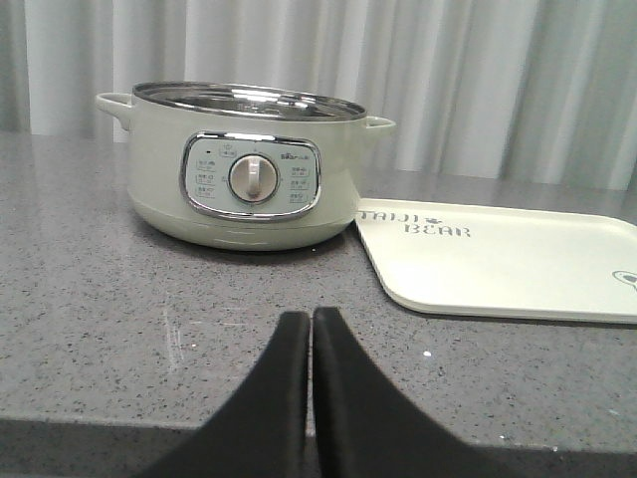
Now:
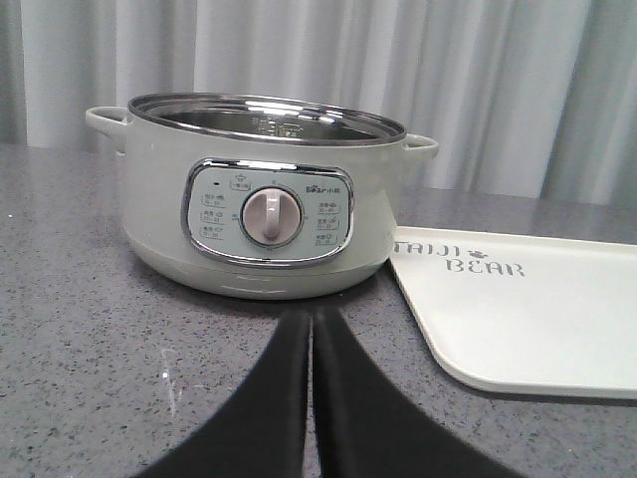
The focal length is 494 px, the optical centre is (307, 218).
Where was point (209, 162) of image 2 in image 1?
[202, 135]
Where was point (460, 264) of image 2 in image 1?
[417, 227]
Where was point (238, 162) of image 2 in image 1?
[225, 134]
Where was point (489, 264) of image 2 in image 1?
[441, 228]
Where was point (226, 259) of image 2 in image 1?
[217, 214]
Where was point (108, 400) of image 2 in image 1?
[126, 316]
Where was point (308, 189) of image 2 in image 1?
[282, 156]
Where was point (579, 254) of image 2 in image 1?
[522, 221]
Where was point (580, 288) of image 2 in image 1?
[516, 245]
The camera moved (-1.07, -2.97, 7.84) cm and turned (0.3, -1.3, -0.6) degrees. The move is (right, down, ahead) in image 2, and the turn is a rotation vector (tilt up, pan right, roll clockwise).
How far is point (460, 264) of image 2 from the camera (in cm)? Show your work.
Same point in image 1: (417, 227)
Lens distortion: small
With the camera's turn undone = (417, 227) rotated by (-0.3, 1.3, 0.6) degrees = (429, 231)
Shift in y = 231 − 264 = -33 px
Pixels from centre = 231 − 218 = 13 px
Depth = (focal length × move down − pixels from centre × move ahead) ÷ shift = (494 × (-2.97) − 13 × 7.84) ÷ (-33) = (-1467.18 − 101.92) ÷ (-33) = -1569.1 ÷ (-33) = 47.5 cm
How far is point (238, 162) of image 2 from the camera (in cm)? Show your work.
Same point in image 1: (225, 134)
Lens distortion: small
With the camera's turn undone = (225, 134) rotated by (-0.3, 1.3, 0.6) degrees = (237, 136)
Shift in y = 136 − 162 = -26 px
Pixels from centre = 136 − 218 = -82 px
Depth = (focal length × move down − pixels from centre × move ahead) ÷ shift = (494 × (-2.97) − (-82) × 7.84) ÷ (-26) = (-1467.18 − (-642.88)) ÷ (-26) = -824.3 ÷ (-26) = 31.7 cm
